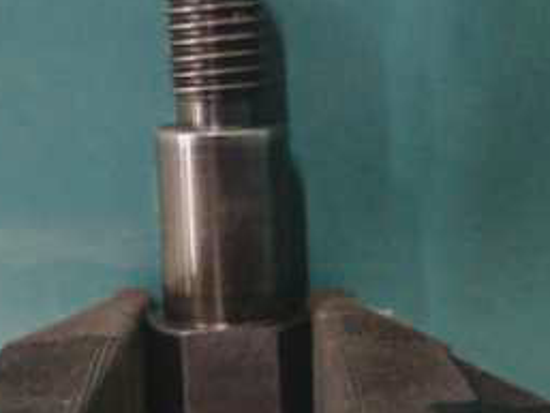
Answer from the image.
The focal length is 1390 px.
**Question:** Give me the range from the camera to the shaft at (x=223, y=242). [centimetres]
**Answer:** 15.8 centimetres, roughly.

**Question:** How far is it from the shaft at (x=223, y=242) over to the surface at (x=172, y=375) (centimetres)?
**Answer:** 1.6 centimetres or so.

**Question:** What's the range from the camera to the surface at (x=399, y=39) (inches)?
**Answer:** 5.9 inches, roughly.

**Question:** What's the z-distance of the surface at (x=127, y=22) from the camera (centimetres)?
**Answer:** The depth is 15.0 centimetres.

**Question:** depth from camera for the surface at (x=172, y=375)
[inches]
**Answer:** It's about 6.1 inches away.

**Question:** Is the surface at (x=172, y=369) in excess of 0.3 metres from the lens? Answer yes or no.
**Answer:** no

